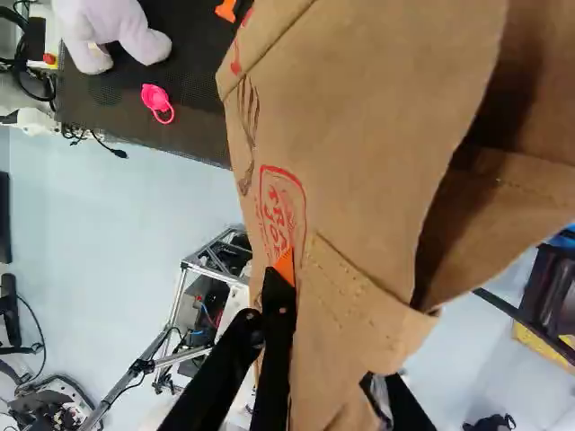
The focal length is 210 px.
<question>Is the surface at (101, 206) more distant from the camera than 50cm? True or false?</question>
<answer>true</answer>
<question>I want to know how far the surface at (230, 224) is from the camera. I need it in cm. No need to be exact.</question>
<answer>124</answer>
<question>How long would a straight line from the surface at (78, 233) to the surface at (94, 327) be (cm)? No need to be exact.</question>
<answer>66</answer>
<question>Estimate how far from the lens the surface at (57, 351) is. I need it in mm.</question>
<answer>1479</answer>
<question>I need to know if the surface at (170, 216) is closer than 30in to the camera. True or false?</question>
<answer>false</answer>
